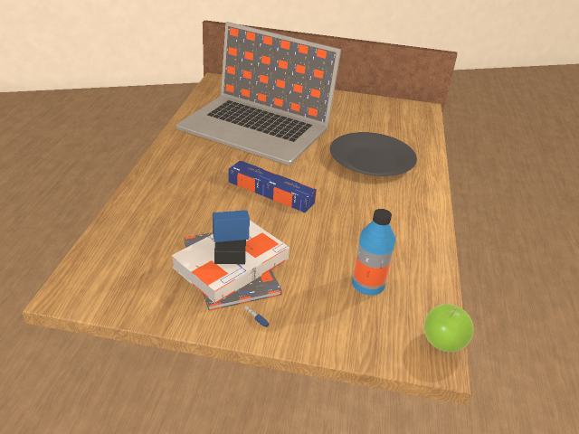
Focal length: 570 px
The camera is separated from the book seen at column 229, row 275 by 0.98 m.
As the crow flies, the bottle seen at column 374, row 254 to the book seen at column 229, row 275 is 0.25 m.
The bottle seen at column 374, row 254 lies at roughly 0.97 m from the camera.
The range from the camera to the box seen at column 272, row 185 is 1.22 m.
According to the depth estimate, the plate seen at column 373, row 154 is 1.43 m from the camera.
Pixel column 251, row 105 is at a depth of 1.59 m.
